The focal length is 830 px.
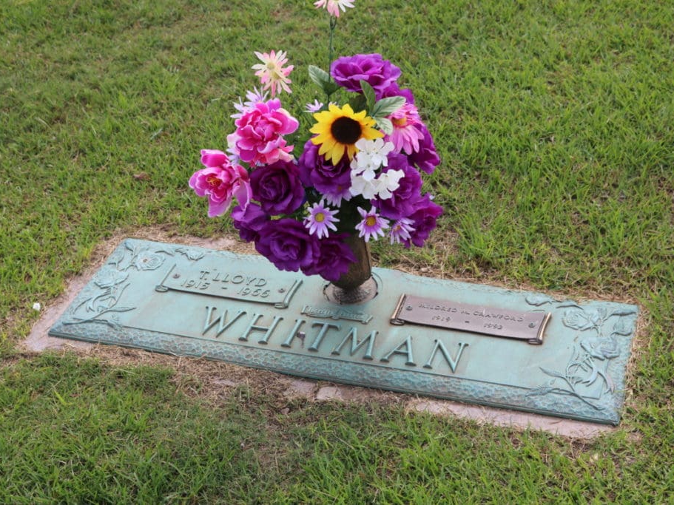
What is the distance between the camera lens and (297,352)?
3.23 meters

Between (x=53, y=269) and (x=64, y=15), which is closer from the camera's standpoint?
(x=53, y=269)

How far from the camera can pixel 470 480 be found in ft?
8.84

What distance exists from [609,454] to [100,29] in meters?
4.26

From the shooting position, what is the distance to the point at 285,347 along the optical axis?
10.7ft

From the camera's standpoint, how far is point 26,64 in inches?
208

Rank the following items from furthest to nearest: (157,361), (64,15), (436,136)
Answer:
1. (64,15)
2. (436,136)
3. (157,361)

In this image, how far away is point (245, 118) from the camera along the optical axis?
2.81 meters

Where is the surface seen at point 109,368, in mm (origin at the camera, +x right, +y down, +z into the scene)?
(-899, 460, 3303)

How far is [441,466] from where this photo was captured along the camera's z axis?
9.05ft

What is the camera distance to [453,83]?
4.38 meters

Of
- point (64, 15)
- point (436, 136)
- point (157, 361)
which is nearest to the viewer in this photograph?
point (157, 361)

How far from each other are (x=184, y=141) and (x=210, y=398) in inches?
70.1

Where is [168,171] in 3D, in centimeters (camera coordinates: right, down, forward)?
(-87, -42, 429)

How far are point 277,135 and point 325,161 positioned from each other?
0.19 meters

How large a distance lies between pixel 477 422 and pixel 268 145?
1197 mm

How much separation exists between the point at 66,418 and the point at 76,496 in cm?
35

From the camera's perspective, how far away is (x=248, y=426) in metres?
3.00

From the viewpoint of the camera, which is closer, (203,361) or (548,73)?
(203,361)

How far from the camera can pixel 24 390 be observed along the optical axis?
3.27m

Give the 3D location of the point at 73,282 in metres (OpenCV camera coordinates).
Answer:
(-1.20, 0.13, 3.80)

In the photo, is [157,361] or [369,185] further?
[157,361]

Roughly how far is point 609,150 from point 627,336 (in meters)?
1.10
